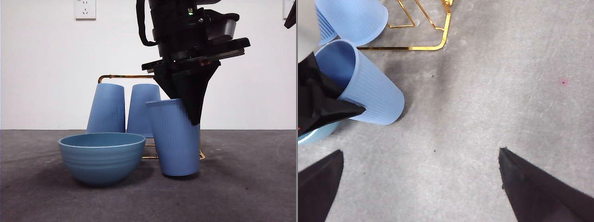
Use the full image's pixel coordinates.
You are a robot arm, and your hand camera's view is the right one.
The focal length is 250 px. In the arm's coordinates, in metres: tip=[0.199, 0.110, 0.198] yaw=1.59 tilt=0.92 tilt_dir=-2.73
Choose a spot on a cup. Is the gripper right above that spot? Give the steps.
Cup: at (373, 89)
Where the gripper would land: (495, 191)
Error right in the image ≈ -0.090 m
Error up in the image ≈ 0.091 m
Image right, in the arm's axes = (cos(yaw), sin(yaw)) = (cos(1.59), sin(1.59)) = (-0.019, 1.000)
Image up, in the arm's axes = (-sin(yaw), cos(yaw)) = (-1.000, -0.019)
Move = error right × image right + error up × image up = -0.090 × (-0.019, 1.000) + 0.091 × (-1.000, -0.019) = (-0.089, -0.092) m
New position = tip + move = (0.199, 0.110) + (-0.089, -0.092) = (0.110, 0.018) m
Distance to move = √((-0.089)² + (-0.092)²) = 0.128 m
Lined up (within 0.02 m)? 0.128 ≥ 0.02, so no
